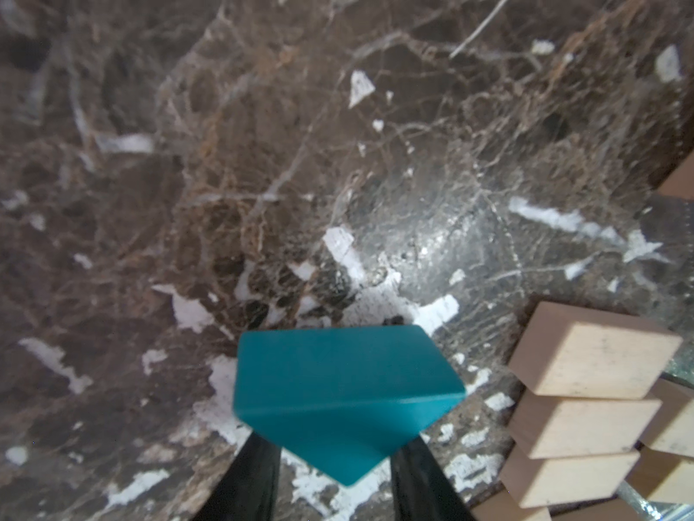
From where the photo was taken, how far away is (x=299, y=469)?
0.113m

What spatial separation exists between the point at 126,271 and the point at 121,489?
3.01 inches

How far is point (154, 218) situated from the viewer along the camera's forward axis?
0.070 metres

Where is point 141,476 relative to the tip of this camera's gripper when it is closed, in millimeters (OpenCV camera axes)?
(-66, 18, 1)

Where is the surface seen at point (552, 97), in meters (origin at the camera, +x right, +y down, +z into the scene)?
(0.058, -0.043, 0.085)

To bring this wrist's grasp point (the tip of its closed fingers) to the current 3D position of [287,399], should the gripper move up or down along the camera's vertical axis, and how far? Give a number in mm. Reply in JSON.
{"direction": "up", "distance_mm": 20}

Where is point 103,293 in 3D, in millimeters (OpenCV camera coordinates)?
(-63, 8, 73)

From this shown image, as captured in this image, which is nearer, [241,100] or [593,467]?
[241,100]

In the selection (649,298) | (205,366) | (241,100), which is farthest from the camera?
(649,298)

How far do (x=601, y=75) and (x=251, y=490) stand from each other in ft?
0.447

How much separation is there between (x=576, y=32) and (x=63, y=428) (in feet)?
0.584

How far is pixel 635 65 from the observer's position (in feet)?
0.287

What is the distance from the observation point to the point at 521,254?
4.02 inches

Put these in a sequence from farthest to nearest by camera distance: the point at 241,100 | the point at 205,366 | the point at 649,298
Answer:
the point at 649,298, the point at 205,366, the point at 241,100

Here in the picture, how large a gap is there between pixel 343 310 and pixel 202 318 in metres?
0.041

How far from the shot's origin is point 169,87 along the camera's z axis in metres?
0.062

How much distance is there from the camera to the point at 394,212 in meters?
0.085

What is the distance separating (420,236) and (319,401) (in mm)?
52

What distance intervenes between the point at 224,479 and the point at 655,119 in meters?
0.156

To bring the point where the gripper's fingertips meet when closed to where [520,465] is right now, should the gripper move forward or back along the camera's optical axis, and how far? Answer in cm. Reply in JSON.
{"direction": "forward", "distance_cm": 4.1}

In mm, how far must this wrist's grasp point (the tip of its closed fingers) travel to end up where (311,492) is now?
47

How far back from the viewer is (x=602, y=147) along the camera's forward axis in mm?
95

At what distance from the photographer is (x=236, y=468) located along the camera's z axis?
0.221 feet

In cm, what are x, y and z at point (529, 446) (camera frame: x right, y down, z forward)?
(7.5, 7.2, 12.3)

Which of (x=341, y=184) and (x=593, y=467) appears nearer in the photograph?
(x=341, y=184)

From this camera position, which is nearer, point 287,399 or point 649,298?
point 287,399

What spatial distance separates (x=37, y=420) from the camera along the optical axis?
0.080 m
